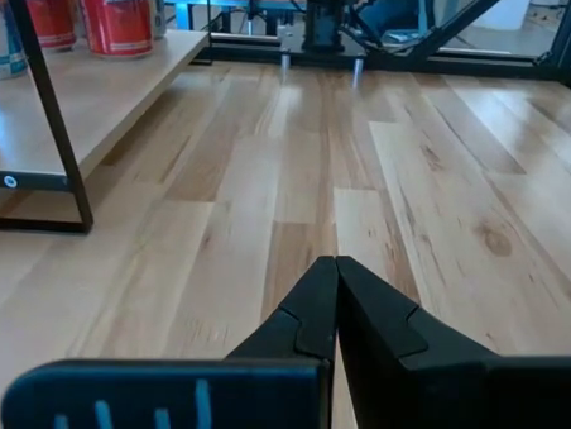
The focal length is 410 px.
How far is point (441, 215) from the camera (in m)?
0.302
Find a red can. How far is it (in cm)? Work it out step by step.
Position in the image: (104, 3)
Endpoints: (84, 18), (148, 9)
Apparent span = √((148 - 84)² + (18 - 9)²) = 65 px
True span ≈ 6.3 cm
Distance from the camera = focal length × true span / apparent span = 410 × 6.3 / 65 = 39.7 cm
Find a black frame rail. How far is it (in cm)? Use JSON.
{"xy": [0, 222], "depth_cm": 26.5}
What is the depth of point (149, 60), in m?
0.439
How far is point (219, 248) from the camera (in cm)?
25.8
